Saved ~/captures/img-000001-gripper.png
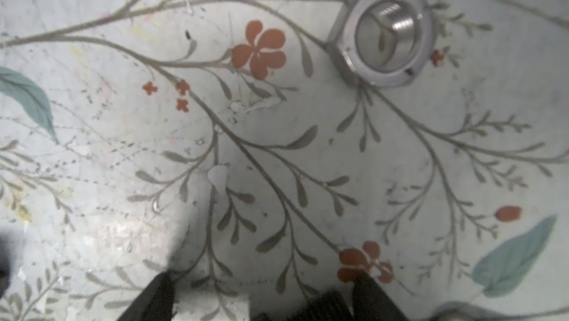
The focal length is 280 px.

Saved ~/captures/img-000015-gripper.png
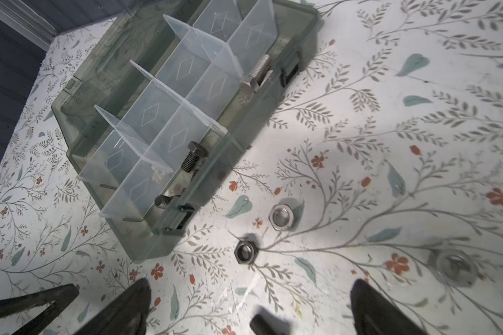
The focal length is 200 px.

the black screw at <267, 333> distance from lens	17.1 cm
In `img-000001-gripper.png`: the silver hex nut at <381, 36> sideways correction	Right by 3.6 cm
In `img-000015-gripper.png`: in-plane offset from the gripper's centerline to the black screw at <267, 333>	Right by 1.6 cm and down by 10.3 cm
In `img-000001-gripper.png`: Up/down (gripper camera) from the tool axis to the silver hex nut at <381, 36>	Up
